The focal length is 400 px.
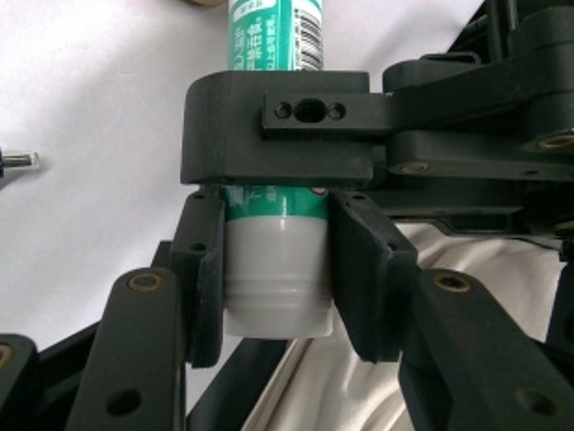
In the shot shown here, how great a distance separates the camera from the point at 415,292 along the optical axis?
0.249 ft

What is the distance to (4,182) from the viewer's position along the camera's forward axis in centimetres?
13.1

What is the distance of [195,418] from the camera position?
17.6 cm

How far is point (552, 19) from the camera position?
6.9 centimetres

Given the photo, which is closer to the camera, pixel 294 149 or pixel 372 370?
pixel 294 149

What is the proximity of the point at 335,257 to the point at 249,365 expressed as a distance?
0.398ft

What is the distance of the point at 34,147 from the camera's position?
0.138 m

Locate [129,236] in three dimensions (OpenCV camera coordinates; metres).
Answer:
(-0.064, 0.009, 0.157)

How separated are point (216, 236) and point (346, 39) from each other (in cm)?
19.6

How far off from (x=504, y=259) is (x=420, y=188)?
185 mm

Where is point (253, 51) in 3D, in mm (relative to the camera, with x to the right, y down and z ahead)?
(-8, -40, 97)

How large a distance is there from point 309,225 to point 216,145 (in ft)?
0.100

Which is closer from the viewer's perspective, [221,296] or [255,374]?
[221,296]

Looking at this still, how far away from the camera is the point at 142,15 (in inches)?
6.49

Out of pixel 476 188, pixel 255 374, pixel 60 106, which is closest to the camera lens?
pixel 476 188

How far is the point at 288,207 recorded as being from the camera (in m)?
0.092

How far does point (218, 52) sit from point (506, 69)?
14.3cm

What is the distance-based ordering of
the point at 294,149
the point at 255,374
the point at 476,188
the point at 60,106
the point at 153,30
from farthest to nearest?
1. the point at 255,374
2. the point at 153,30
3. the point at 60,106
4. the point at 476,188
5. the point at 294,149

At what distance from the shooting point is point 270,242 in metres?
0.090

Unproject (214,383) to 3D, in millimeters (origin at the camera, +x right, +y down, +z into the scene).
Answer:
(-33, 77, 181)

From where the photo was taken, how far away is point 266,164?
2.87 inches

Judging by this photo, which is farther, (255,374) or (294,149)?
(255,374)
